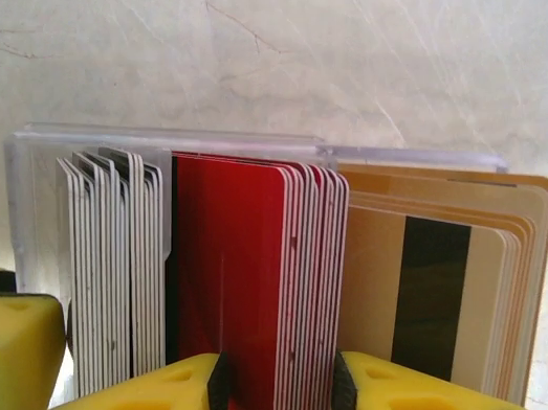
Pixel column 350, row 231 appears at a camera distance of 4 inches.
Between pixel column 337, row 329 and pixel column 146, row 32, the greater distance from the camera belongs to pixel column 146, row 32.
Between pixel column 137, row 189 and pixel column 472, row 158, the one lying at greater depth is pixel column 472, row 158.
